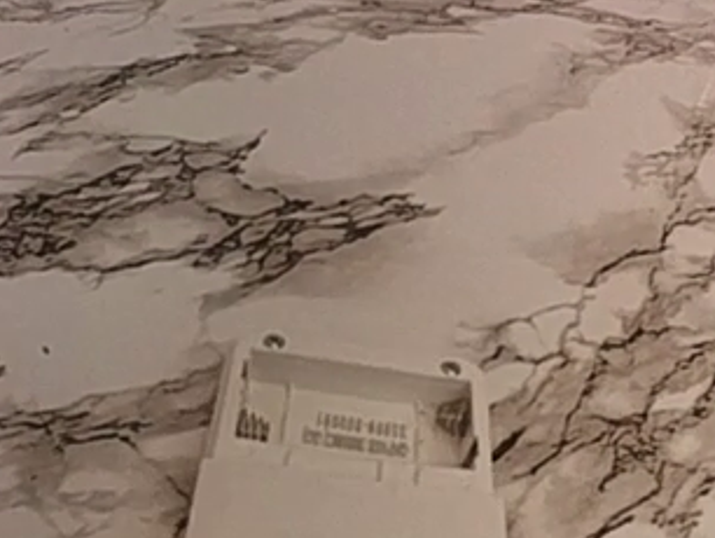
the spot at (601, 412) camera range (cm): 17.5
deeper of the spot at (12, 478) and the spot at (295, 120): spot at (295, 120)
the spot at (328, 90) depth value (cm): 25.8
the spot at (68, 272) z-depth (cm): 18.3
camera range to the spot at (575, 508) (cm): 15.5
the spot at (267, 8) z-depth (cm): 29.7
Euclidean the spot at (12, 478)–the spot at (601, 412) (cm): 12.8
